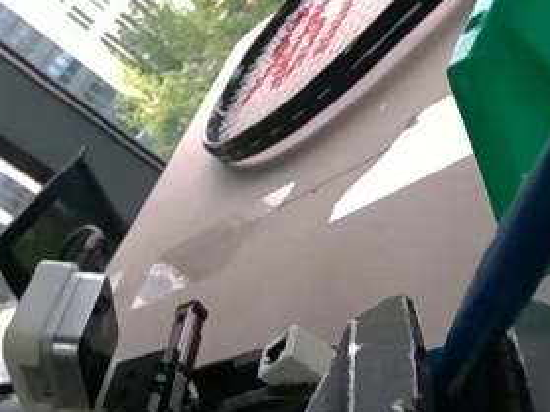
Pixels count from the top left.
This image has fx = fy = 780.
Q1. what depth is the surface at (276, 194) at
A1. 522 millimeters

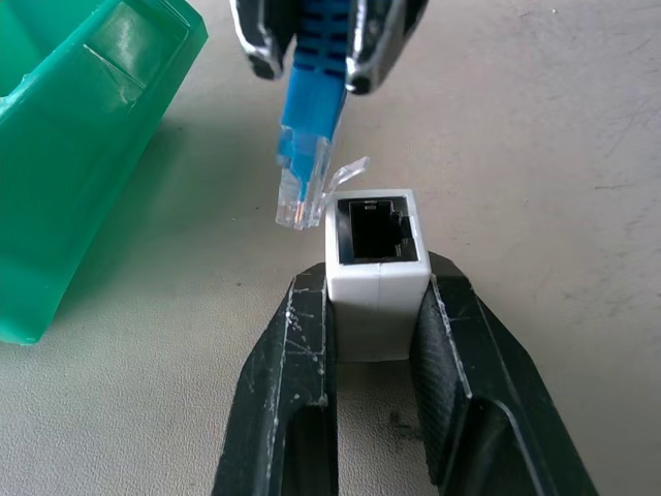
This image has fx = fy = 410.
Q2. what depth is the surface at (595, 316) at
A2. 96 millimeters

